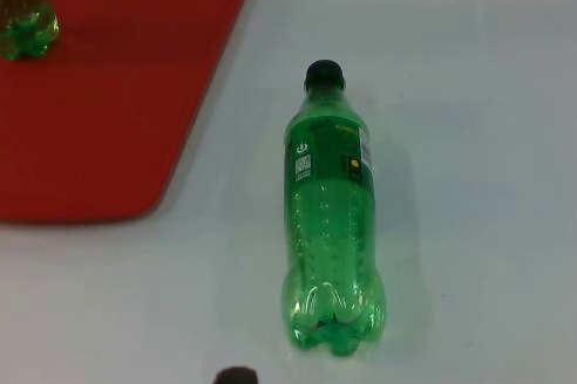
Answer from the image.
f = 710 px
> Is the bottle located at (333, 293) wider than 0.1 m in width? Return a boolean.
false
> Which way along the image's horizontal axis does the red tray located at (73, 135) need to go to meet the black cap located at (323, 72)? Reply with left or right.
right
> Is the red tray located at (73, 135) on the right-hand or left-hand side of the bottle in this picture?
left
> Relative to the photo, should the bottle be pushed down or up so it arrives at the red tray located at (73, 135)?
up
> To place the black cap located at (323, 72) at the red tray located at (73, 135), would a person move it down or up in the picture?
down
